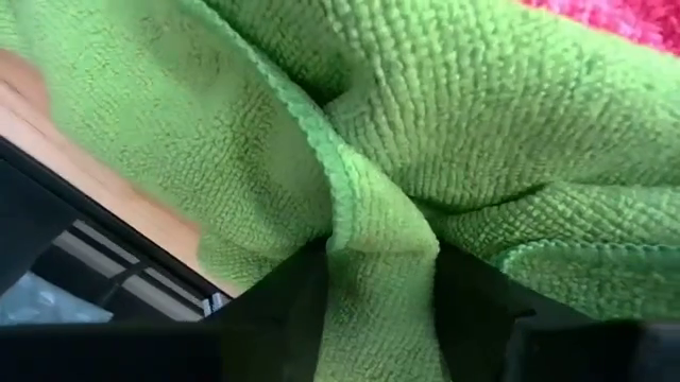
Prompt: Pick the nearer of pixel (104, 42) and pixel (618, 339).
Response: pixel (618, 339)

Prompt: What's the depth to pixel (186, 18) (cm)? Roughly is fine.
Response: 9

Prompt: Estimate the camera's range to pixel (245, 53). [cm] Roughly is fine.
Response: 9

Prompt: Which is nearer in depth, pixel (131, 70) or pixel (378, 279)?
Response: pixel (378, 279)

Prompt: How far back from the lens is pixel (509, 93) (cm)? Roughly is fine.
Response: 7

Prompt: Distance between pixel (104, 42) and pixel (509, 93) please
[cm] Roughly is fine.
Response: 12

